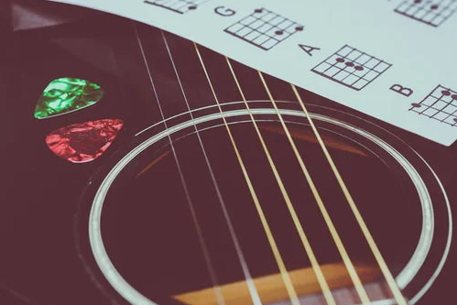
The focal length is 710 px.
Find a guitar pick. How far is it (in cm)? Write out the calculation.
Pixel: (83, 139)
Edges: (48, 147), (122, 126)
Apparent size = √((122 - 48)² + (147 - 126)²) = 77 px
Real size ≈ 2.7 cm
Depth = focal length × real size / apparent size = 710 × 2.7 / 77 = 24.9 cm
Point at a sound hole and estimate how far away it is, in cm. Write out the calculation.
Pixel: (175, 239)
Edges: (101, 225), (414, 190)
Apparent size = √((414 - 101)² + (225 - 190)²) = 315 px
Real size ≈ 10.5 cm
Depth = focal length × real size / apparent size = 710 × 10.5 / 315 = 23.7 cm
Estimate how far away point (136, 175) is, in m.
0.25
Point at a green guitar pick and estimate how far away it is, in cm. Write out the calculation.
Pixel: (67, 97)
Edges: (36, 106), (100, 87)
Apparent size = √((100 - 36)² + (106 - 87)²) = 67 px
Real size ≈ 2.5 cm
Depth = focal length × real size / apparent size = 710 × 2.5 / 67 = 26.5 cm
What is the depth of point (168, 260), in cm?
22.5
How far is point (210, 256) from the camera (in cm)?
22.5
